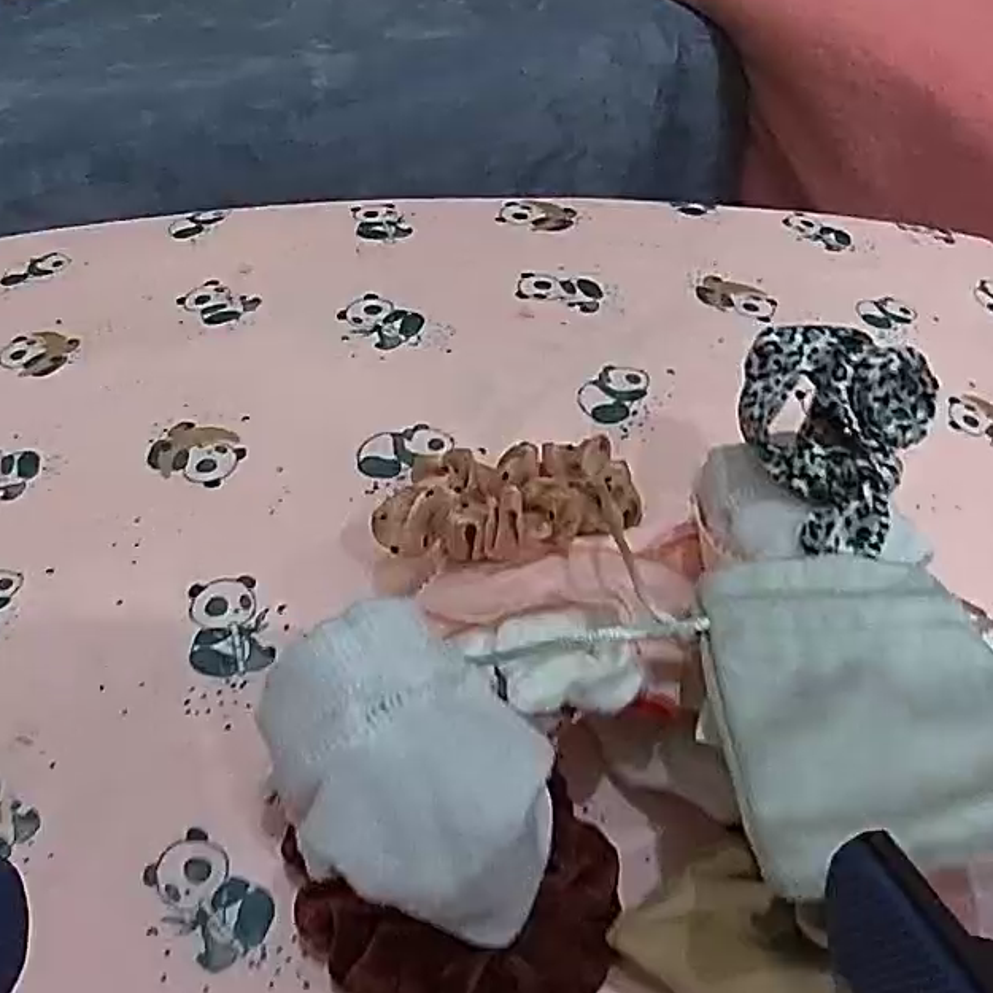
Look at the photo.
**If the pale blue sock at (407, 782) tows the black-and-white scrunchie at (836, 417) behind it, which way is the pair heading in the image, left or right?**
left

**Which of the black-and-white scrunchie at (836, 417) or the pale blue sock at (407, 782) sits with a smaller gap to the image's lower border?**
the pale blue sock

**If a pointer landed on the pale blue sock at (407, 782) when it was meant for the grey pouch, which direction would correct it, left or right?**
right

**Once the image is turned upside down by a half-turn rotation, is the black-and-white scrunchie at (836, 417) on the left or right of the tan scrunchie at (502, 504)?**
left

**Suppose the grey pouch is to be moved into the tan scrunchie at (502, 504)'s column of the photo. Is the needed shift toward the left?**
yes

